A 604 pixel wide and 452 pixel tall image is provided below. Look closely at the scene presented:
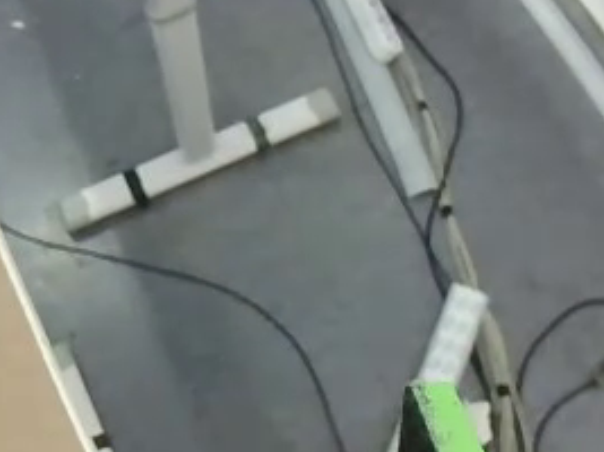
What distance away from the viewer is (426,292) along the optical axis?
1326 mm

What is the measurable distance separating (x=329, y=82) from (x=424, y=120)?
0.604 ft

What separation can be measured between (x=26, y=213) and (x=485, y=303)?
30.92 inches

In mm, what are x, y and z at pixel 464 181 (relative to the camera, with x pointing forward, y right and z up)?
(1406, 283, 76)

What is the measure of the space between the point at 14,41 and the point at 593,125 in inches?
43.63

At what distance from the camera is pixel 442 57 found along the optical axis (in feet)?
4.936

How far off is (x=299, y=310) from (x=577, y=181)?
551 mm

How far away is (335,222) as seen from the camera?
1368 millimetres

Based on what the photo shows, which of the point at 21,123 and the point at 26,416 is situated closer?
the point at 26,416

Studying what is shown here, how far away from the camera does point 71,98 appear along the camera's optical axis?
144.7 cm

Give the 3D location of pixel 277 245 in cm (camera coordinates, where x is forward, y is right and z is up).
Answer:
(135.1, -4.0, -3.2)

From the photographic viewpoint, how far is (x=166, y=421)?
1.233 m

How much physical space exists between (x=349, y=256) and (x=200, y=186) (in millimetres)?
279

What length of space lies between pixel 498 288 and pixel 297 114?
0.449 metres

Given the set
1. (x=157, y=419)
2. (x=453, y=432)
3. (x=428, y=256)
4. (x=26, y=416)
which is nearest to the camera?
(x=453, y=432)

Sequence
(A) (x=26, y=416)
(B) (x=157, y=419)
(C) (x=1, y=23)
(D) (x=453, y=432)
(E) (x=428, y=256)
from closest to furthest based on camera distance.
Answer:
1. (D) (x=453, y=432)
2. (A) (x=26, y=416)
3. (B) (x=157, y=419)
4. (E) (x=428, y=256)
5. (C) (x=1, y=23)

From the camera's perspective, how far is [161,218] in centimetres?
136.2

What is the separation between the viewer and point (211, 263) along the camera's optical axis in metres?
1.334

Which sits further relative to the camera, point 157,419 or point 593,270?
point 593,270

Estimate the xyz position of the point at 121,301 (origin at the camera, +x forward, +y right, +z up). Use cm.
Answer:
(130.4, -29.1, -12.3)

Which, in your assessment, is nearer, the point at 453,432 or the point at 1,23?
the point at 453,432

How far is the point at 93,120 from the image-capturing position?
1.432 meters

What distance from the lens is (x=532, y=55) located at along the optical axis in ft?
4.974
